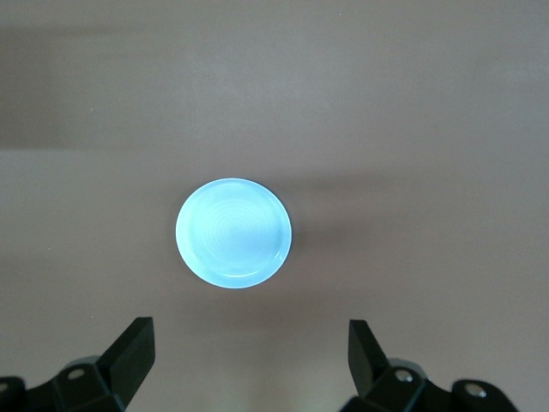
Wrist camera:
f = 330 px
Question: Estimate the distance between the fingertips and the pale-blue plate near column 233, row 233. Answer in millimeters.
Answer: That's about 382 mm.

